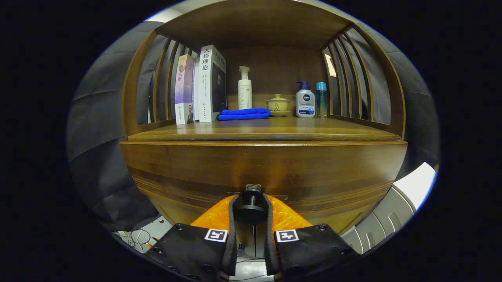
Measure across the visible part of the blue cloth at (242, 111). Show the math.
Physical size ≈ 12.6 cm
Opposite edges: (221, 112), (268, 110)
Size in pixels = sqrt((268 - 221)^2 + (112 - 110)^2) = 47 px
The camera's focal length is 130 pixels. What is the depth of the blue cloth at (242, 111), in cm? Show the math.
Depth = focal length * physical size / size in pixels = 130 * 12.6 / 47 = 34.9 cm
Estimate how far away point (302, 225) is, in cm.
7.5
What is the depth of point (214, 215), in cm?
9.2
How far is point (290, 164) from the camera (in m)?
0.140
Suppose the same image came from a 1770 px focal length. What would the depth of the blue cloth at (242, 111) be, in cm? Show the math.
Depth = focal length * physical size / size in pixels = 1770 * 12.6 / 47 = 474.5 cm
